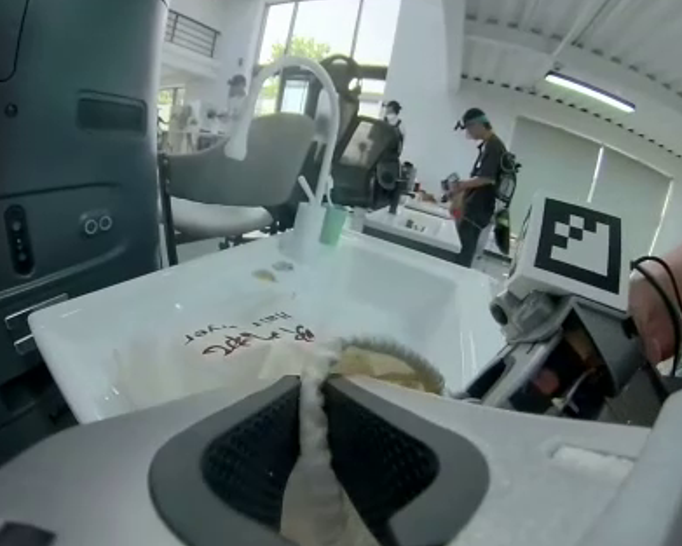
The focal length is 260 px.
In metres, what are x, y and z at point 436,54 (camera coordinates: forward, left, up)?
(3.564, -1.768, 3.678)

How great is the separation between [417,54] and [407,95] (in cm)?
75.9

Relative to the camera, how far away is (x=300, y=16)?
4085mm

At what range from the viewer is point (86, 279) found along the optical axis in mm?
294

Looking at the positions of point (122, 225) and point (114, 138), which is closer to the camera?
point (114, 138)

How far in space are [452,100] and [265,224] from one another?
4.600 m

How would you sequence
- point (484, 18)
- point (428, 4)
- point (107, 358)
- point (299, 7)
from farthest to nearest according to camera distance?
point (299, 7) > point (428, 4) > point (484, 18) > point (107, 358)

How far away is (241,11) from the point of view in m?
4.057

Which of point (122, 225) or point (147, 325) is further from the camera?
point (122, 225)

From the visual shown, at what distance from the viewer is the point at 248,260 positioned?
0.439 meters

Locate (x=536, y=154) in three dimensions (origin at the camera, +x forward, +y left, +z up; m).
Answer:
(3.868, -3.504, 1.969)

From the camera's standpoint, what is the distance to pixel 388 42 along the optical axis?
3900 mm

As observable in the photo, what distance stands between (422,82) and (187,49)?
5063mm

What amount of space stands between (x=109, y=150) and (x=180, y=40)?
658.7 centimetres

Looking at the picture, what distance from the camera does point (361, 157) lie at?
1754mm

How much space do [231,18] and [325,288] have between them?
24.338ft

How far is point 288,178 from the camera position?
768 millimetres

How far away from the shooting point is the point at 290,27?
4.223 meters

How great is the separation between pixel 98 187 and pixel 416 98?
16.586 feet

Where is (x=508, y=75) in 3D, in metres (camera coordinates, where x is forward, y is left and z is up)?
(3.103, -2.695, 2.930)

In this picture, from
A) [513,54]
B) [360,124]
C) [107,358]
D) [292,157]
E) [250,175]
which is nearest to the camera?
[107,358]

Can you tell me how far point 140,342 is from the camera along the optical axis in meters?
0.216

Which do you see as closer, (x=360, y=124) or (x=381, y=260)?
(x=381, y=260)
